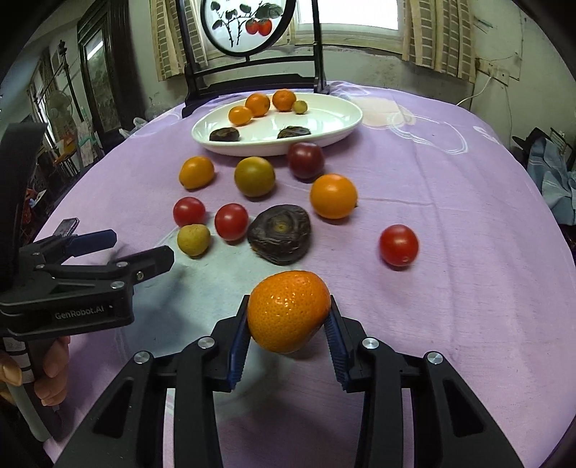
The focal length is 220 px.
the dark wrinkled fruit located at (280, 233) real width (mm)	44
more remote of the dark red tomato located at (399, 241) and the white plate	white plate
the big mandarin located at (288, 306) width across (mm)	41
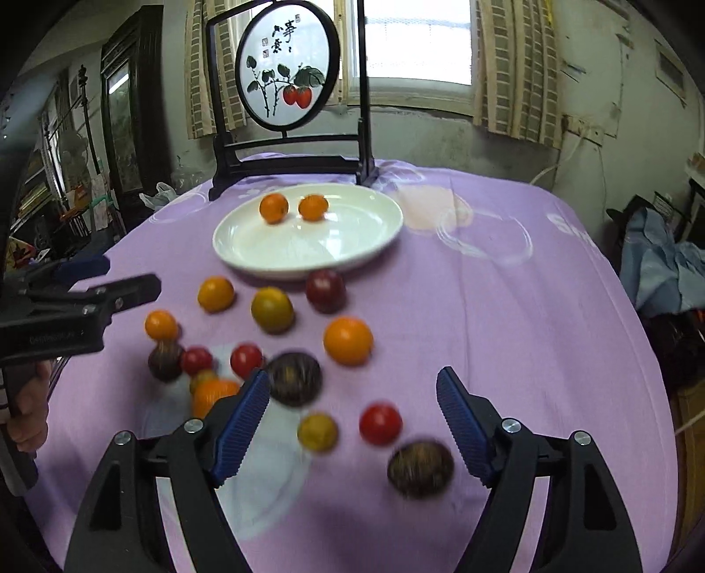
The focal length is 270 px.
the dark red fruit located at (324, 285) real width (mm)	37
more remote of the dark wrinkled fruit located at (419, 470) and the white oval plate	white oval plate
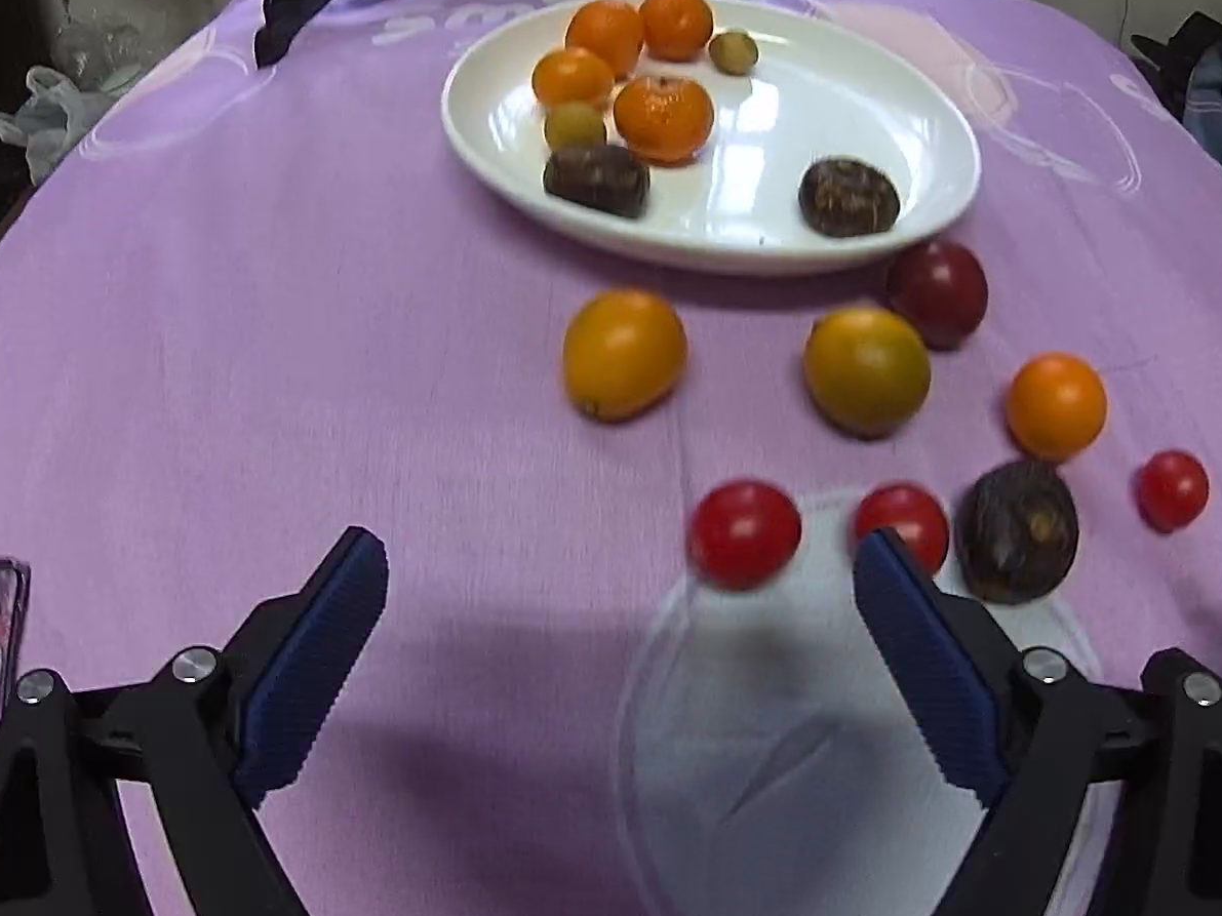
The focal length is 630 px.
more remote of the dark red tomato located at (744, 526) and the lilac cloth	lilac cloth
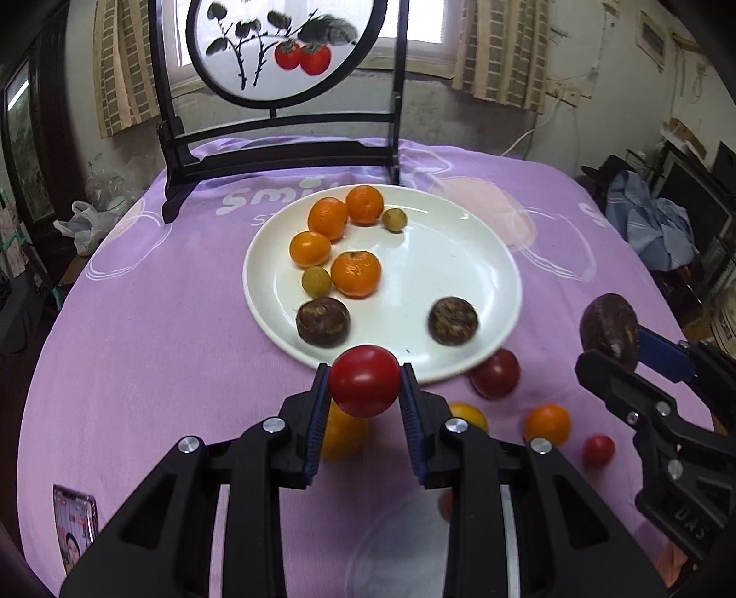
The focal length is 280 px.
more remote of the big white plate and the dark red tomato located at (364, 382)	big white plate
